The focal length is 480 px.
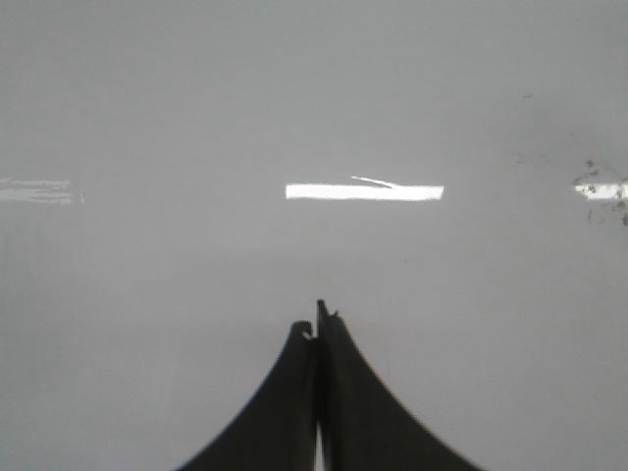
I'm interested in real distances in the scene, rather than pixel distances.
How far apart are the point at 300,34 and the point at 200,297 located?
0.250 m

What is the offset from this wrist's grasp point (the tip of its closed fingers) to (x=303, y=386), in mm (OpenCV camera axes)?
(-4, -4, -32)

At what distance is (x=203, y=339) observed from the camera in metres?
0.439

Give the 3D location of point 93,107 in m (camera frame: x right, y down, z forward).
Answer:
(-0.194, -0.104, 0.434)

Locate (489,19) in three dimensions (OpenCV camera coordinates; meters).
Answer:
(0.154, -0.177, 0.420)

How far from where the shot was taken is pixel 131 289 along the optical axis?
0.439 metres

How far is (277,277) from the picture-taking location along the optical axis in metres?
0.435

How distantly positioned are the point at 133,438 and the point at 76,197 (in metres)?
0.224

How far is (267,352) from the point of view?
0.437 metres

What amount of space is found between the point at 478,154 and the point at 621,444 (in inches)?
11.37

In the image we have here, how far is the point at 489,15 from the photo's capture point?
42.0 centimetres

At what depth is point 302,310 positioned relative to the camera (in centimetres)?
43.5

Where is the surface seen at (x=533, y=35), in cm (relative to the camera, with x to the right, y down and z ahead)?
(19.1, -16.2, 42.0)

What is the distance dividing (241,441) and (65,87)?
448 millimetres

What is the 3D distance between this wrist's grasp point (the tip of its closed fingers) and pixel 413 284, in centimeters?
32.8

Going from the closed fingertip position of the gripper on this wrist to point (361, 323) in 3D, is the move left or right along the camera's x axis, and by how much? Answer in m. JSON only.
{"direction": "right", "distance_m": 0.042}

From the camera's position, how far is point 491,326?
431mm

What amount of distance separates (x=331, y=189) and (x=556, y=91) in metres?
0.211

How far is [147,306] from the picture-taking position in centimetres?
44.0

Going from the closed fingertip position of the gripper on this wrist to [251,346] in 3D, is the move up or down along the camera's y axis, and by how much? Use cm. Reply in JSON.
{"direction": "down", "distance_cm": 7.9}

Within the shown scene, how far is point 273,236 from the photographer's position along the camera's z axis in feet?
1.425

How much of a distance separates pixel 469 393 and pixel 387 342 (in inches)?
3.38
